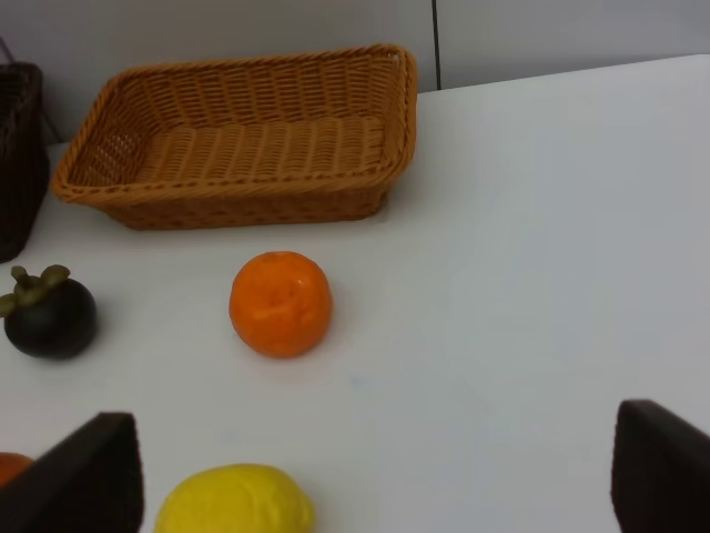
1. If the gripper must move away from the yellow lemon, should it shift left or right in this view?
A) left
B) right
B)
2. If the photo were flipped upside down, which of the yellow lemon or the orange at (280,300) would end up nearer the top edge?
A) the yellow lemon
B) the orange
A)
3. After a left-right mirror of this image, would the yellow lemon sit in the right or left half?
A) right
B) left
A)
